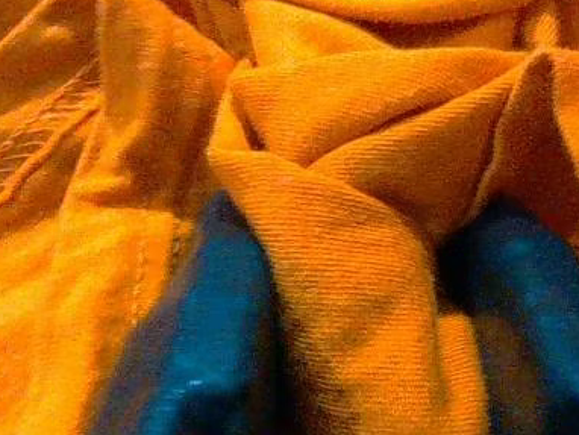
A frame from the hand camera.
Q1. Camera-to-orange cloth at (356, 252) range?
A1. 7.4 cm

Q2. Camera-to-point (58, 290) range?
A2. 8.5 cm

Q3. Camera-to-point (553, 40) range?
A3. 9.3 cm

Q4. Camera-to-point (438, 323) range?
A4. 7.0 cm

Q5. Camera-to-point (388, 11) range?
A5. 9.7 cm

